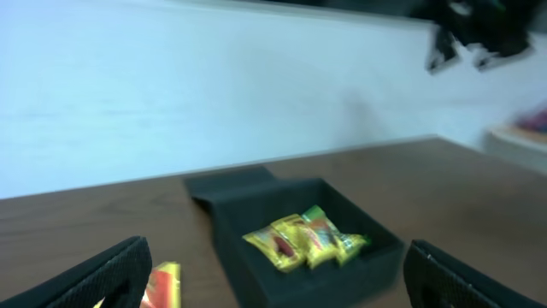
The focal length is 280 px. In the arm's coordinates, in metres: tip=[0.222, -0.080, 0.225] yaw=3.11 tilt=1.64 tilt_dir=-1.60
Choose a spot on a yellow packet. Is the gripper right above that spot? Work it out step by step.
Yellow packet: at (285, 256)
Going straight down, the gripper lands: below the image
Error right in the image ≈ 0.027 m
Error up in the image ≈ 0.231 m
Image right, in the arm's axes = (cos(yaw), sin(yaw)) = (cos(3.11), sin(3.11)) = (-1.000, 0.032)
Image up, in the arm's axes = (-sin(yaw), cos(yaw)) = (-0.032, -1.000)
Move = error right × image right + error up × image up = 0.027 × (-1.000, 0.032) + 0.231 × (-0.032, -1.000) = (-0.034, -0.230) m
New position = tip + move = (0.222, -0.080) + (-0.034, -0.230) = (0.188, -0.310) m
Distance to move = √((-0.034)² + (-0.230)²) = 0.232 m
Lined up (within 0.02 m)? 0.232 ≥ 0.02, so no
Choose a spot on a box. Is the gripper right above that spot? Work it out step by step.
Box: at (245, 198)
Going straight down, the gripper lands: below the image
Error right in the image ≈ -0.037 m
Error up in the image ≈ 0.292 m
Image right, in the arm's axes = (cos(yaw), sin(yaw)) = (cos(3.11), sin(3.11)) = (-1.000, 0.032)
Image up, in the arm's axes = (-sin(yaw), cos(yaw)) = (-0.032, -1.000)
Move = error right × image right + error up × image up = -0.037 × (-1.000, 0.032) + 0.292 × (-0.032, -1.000) = (0.028, -0.293) m
New position = tip + move = (0.222, -0.080) + (0.028, -0.293) = (0.250, -0.373) m
Distance to move = √(0.028² + (-0.293)²) = 0.294 m
Lined up (within 0.02 m)? 0.294 ≥ 0.02, so no
